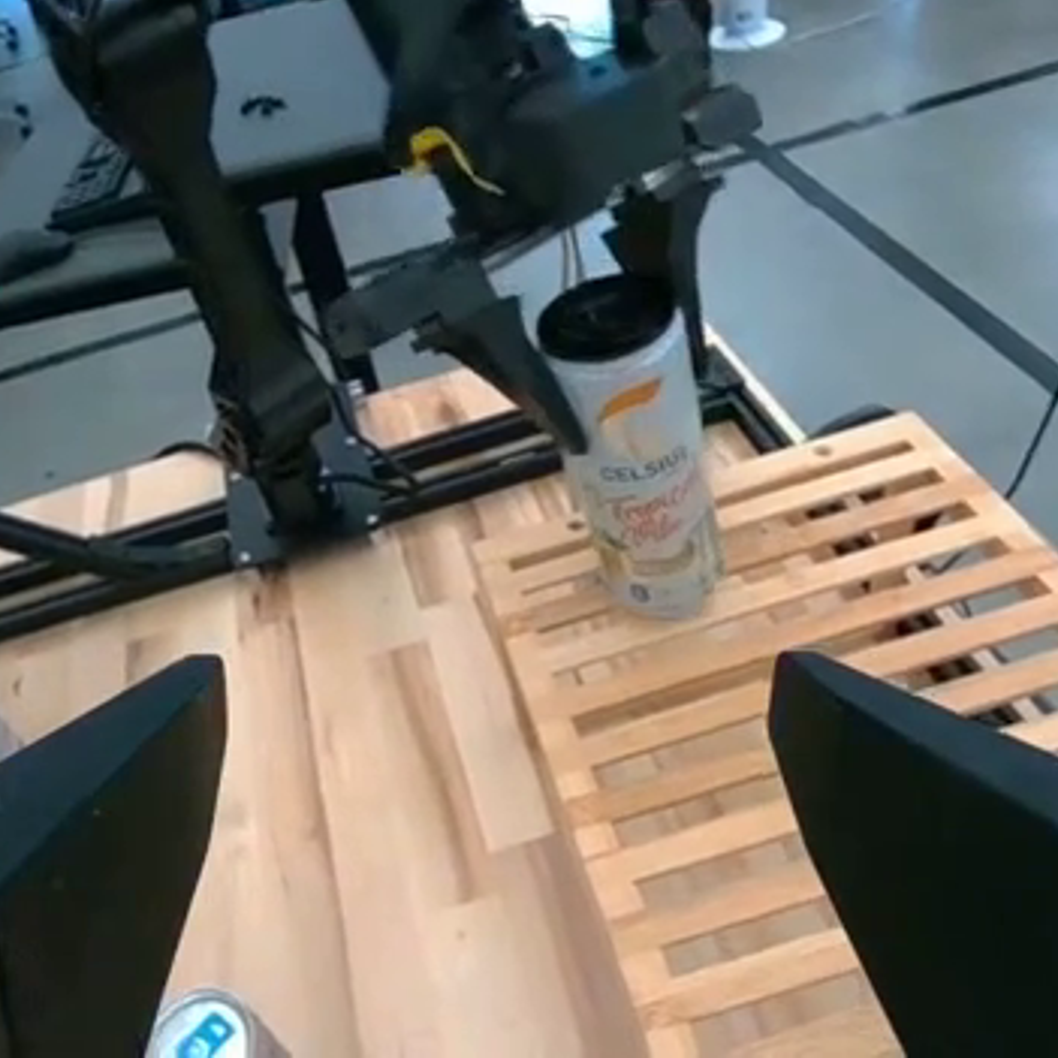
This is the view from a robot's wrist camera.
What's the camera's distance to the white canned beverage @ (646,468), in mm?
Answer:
Around 397 millimetres.
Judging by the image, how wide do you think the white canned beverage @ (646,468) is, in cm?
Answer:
Around 5.8 centimetres.
